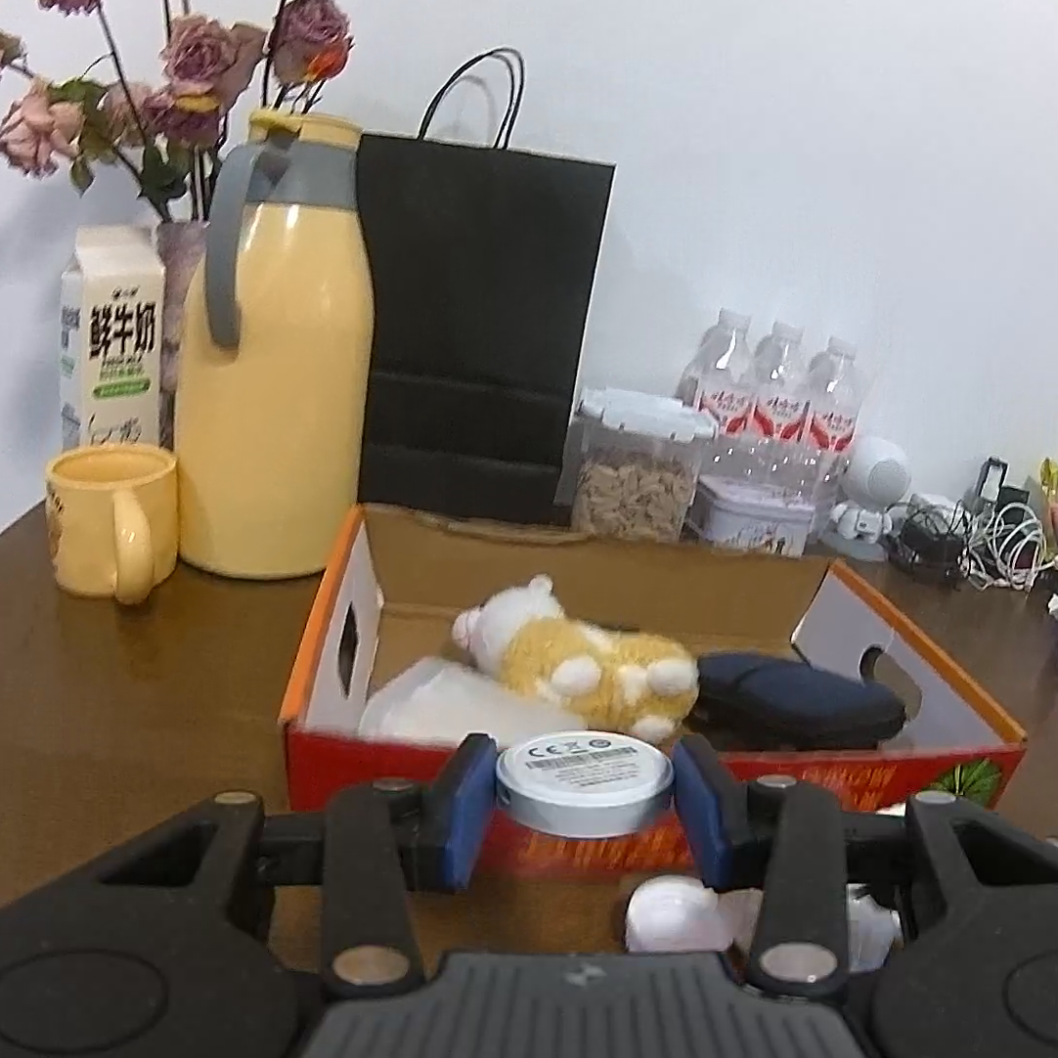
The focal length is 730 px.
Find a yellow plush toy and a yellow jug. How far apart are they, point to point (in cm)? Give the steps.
Yellow plush toy: at (633, 684), depth ≈ 35.4 cm
Yellow jug: at (280, 309), depth ≈ 40.3 cm
Difference across the image ≈ 30.4 cm
Depth difference = 40.3 - 35.4 = 4.9 cm
Straight-line distance = √(difference across the image² + depth difference²) = √(30.4² + 4.9²) = 30.8 cm
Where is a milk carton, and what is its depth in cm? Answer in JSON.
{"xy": [111, 286], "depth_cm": 43.2}
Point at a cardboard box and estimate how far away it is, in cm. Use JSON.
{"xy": [399, 574], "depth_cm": 44.8}
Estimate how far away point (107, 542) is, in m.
0.380
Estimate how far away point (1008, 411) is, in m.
0.816
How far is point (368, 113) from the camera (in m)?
0.566
